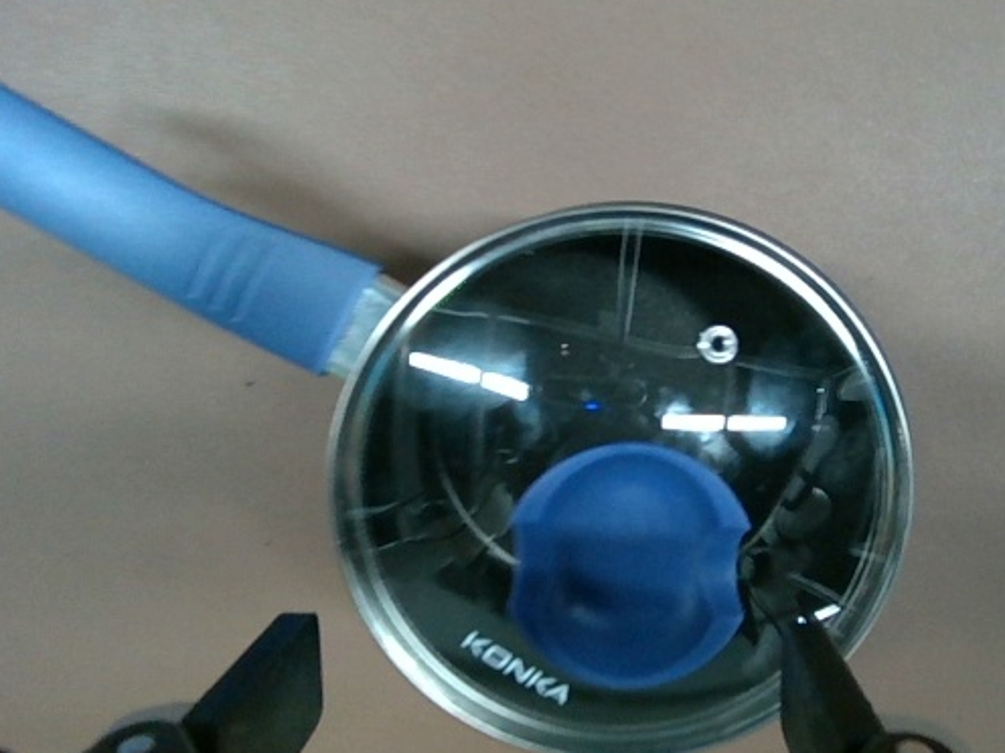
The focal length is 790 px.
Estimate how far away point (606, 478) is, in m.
0.186
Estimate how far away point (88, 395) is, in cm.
31.2
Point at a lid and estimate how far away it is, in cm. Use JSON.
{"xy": [625, 450], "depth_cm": 18.3}
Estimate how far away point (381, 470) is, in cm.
23.1
